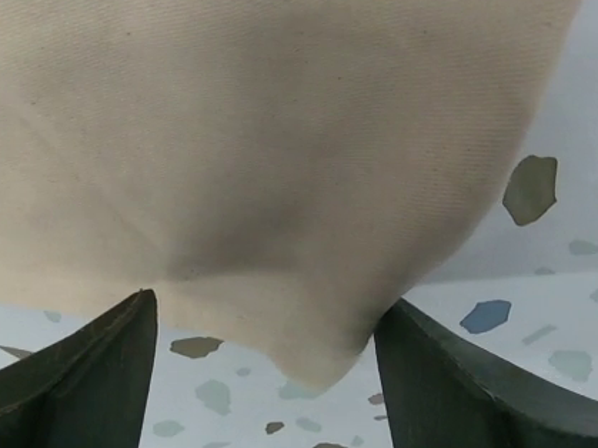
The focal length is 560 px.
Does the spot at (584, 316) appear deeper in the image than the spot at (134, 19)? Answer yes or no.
yes
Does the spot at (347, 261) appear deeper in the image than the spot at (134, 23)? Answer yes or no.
yes
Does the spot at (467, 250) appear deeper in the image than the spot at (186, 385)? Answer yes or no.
no
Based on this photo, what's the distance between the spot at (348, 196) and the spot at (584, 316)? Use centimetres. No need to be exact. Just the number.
8
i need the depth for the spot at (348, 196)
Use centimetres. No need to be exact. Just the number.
13
